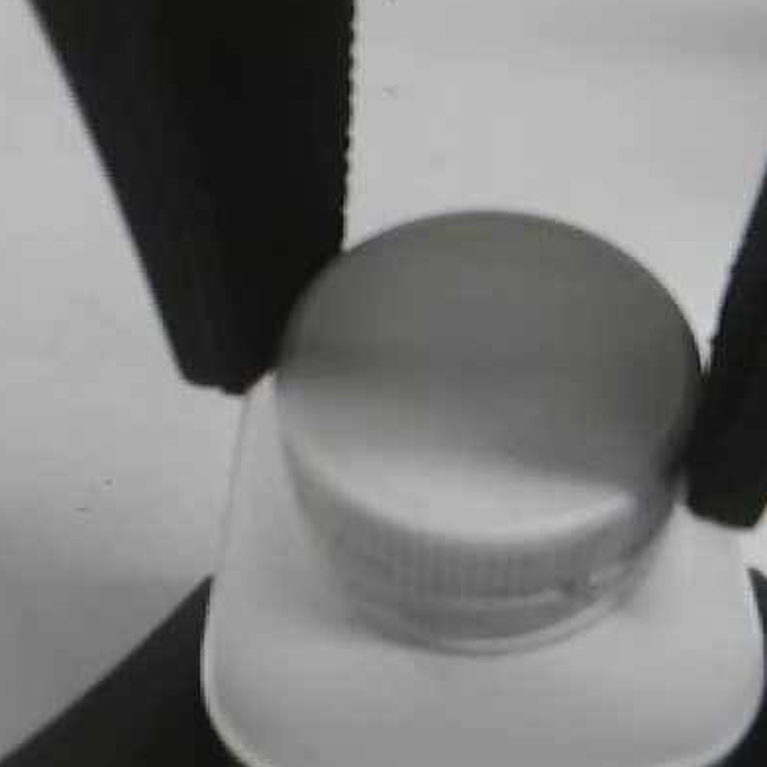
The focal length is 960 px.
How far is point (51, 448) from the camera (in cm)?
20.2
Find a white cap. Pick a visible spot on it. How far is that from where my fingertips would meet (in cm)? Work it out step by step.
Where the fingertips would meet: at (483, 651), depth ≈ 12.0 cm
White cap: at (489, 379), depth ≈ 8.1 cm
Ahead = object depth − fingertip depth = 8.1 − 12.0 = -3.9 cm
Right of the fingertips ≈ 0.0 cm
Down from the fingertips ≈ -3.4 cm
Straight-line distance = √(ahead² + right² + down²) = √((-3.9)² + 0.0² + (-3.4)²) = 5.2 cm
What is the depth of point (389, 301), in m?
0.09
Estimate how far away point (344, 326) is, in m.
0.09
